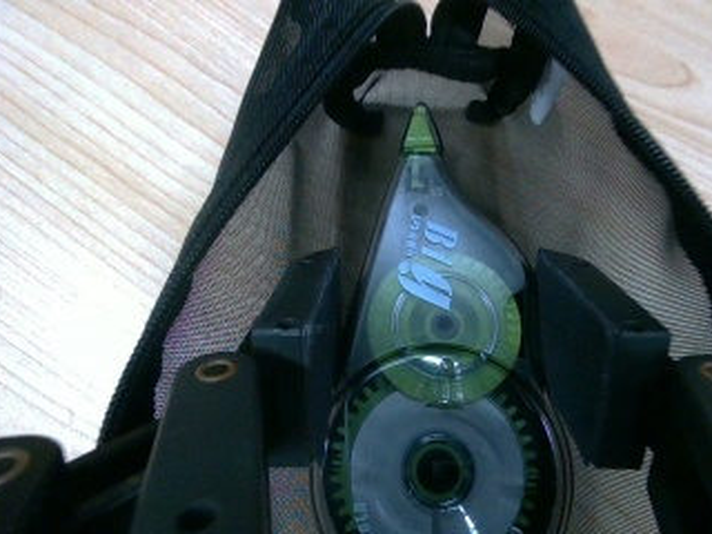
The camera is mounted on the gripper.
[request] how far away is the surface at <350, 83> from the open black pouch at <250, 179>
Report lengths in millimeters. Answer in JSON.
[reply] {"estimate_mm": 82}
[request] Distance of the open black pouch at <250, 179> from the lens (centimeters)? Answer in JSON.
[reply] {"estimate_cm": 7.7}
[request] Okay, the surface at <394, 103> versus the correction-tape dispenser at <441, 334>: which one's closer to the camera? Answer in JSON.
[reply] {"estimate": "correction-tape dispenser at <441, 334>"}
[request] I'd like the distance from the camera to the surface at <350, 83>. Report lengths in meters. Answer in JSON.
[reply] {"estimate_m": 0.146}
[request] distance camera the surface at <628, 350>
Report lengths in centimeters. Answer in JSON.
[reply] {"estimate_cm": 6.6}
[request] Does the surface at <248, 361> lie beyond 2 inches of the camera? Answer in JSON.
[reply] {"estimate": true}
